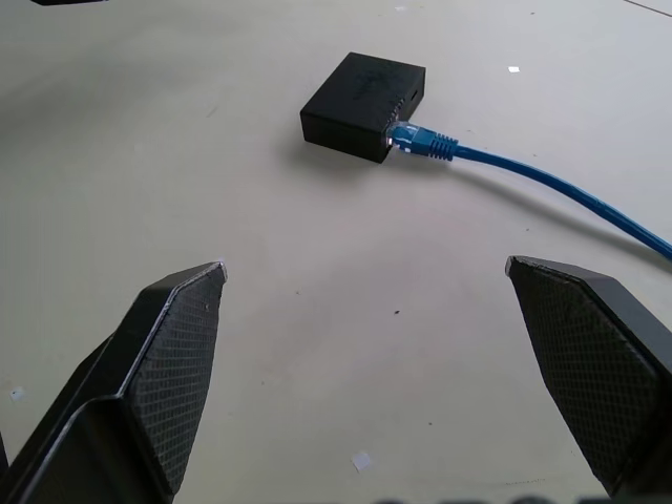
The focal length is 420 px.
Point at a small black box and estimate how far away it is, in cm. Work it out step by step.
Position in the image: (372, 91)
Edge pixels: (318, 90), (408, 117)
Size in pixels = √((408 - 318)² + (117 - 90)²) = 94 px
Physical size ≈ 5.0 cm
Distance = focal length × physical size / size in pixels = 420 × 5.0 / 94 = 22.3 cm
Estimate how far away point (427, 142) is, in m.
0.201
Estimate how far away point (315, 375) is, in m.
0.152
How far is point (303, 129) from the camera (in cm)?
22.2
